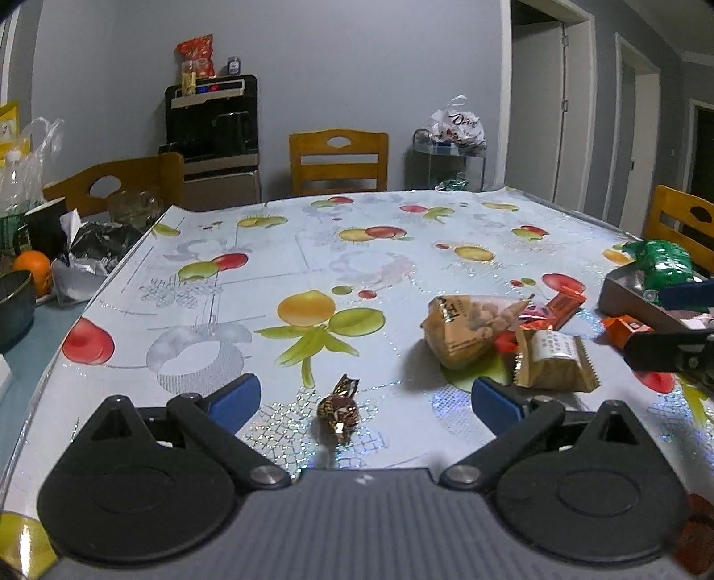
How far off is the point at (x=174, y=295) from whoever took this picture (metres)? Return JSON. Answer: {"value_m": 0.32}
In terms of depth, which comes first from the camera: the point at (x=510, y=157) or the point at (x=286, y=171)? Return JSON. Answer: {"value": "point at (x=286, y=171)"}
If I'm looking through this camera, how far away is the point at (x=464, y=431) (metres)? Return JSON. Answer: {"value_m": 0.18}
Length of the straight line joining the point at (x=130, y=312) and the point at (x=519, y=177) (metres)? Return JSON. Answer: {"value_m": 2.94}
Which is closer: the point at (x=519, y=177), the point at (x=130, y=312)? Return JSON. Answer: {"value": "point at (x=130, y=312)"}
Let me know the depth of the point at (x=380, y=110). Measure in metres. Return JSON. Answer: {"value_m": 1.40}
How far is it from the point at (x=464, y=431) over to the point at (x=286, y=171) (metres)? Return JSON. Answer: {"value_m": 1.46}
